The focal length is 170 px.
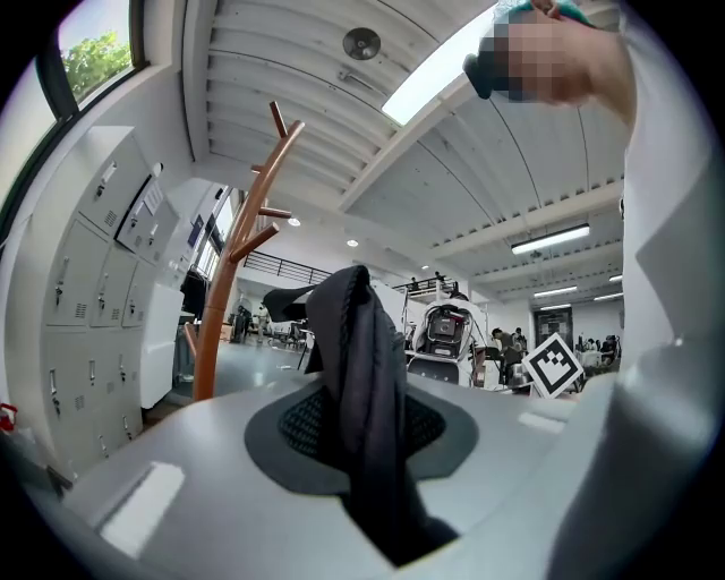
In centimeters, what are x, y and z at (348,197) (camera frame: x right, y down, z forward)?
(-14.8, -106.4, 186.5)

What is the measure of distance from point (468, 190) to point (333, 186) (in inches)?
65.10

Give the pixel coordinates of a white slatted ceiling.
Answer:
(341, 102)

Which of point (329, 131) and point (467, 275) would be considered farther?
point (467, 275)

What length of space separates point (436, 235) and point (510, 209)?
47.52 inches

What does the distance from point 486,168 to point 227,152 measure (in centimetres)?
284.9

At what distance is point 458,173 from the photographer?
58.91 inches

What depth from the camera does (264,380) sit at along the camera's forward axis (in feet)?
7.222

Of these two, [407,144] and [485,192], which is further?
[485,192]

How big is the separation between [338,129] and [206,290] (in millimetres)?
3035

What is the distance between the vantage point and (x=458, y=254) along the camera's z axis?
10.364 ft

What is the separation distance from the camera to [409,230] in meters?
2.681

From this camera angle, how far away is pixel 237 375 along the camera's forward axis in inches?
82.01

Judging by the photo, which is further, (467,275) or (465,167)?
(467,275)

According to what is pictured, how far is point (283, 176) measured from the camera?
1.710 m

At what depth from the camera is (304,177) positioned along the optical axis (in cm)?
182.0

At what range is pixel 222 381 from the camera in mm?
1731

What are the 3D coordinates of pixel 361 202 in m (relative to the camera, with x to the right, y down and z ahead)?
(0.013, -1.170, 2.175)
